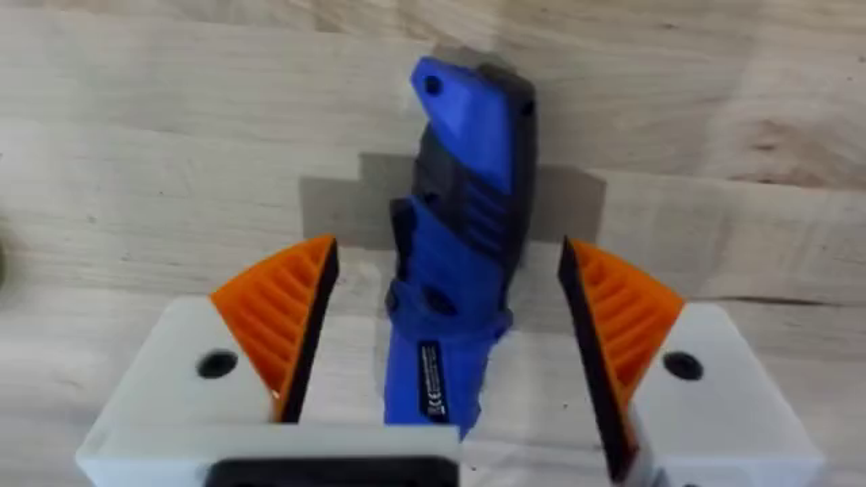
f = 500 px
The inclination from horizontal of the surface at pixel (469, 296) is 10°.
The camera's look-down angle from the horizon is 59°.
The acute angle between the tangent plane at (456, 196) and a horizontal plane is 15°.
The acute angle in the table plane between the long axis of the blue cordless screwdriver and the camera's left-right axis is 86°.
